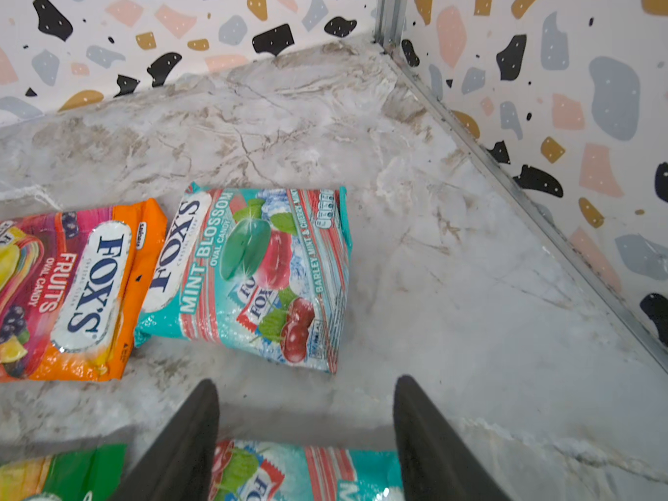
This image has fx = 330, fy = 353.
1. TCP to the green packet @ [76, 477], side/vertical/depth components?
13.0 cm to the left; 12.7 cm down; 4.2 cm forward
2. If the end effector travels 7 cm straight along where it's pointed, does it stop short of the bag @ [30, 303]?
yes
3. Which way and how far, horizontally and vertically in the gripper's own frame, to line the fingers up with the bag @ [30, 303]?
19.1 cm to the left; 7.3 cm down
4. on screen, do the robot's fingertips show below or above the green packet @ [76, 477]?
above
